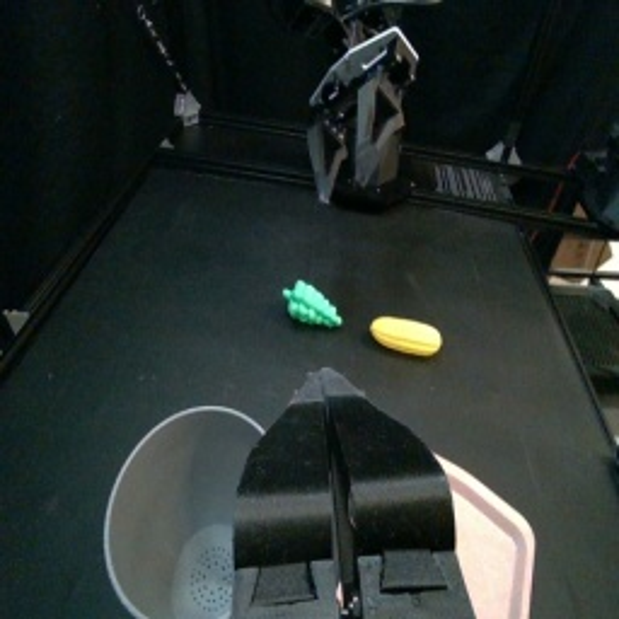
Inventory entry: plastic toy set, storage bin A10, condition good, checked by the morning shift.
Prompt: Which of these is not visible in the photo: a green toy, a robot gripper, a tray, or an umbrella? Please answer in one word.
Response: Umbrella

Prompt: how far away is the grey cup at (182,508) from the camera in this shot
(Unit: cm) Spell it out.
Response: thirty-four centimetres

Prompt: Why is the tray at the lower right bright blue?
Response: It is pale pink, not blue.

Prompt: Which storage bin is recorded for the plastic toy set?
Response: The plastic toy set is recorded in storage bin A10.

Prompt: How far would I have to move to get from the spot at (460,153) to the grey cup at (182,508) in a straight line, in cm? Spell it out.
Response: eighty-eight centimetres

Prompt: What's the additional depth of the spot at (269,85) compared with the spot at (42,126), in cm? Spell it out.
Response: forty centimetres

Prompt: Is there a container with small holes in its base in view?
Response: Yes, a container with small holes in its base is in view.

